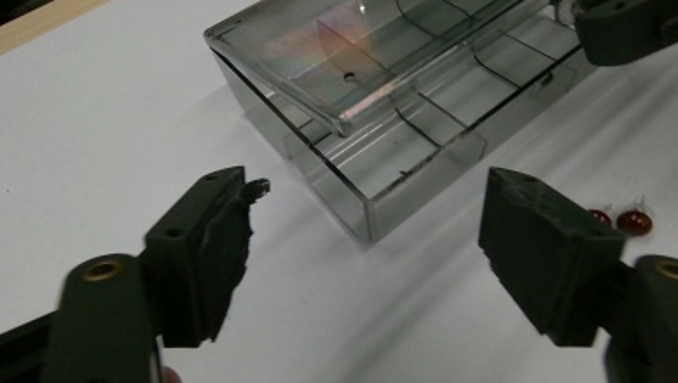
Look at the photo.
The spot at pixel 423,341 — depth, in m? Approximately 0.140 m.
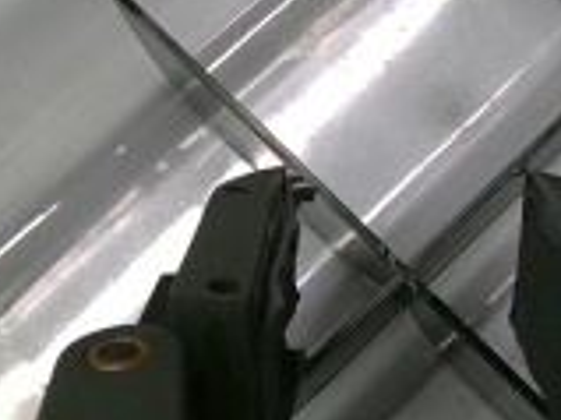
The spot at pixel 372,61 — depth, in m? Approximately 0.130 m.
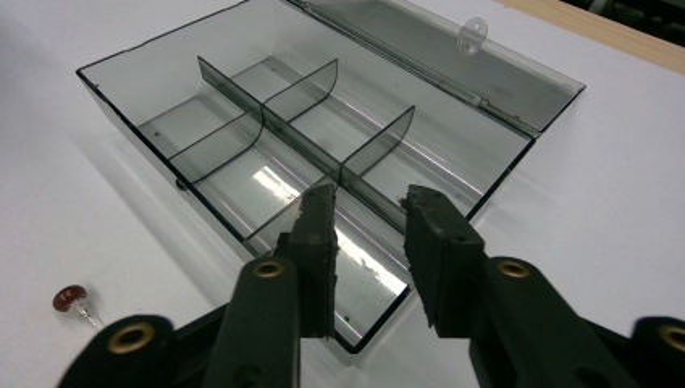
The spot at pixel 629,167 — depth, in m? Approximately 0.207 m.
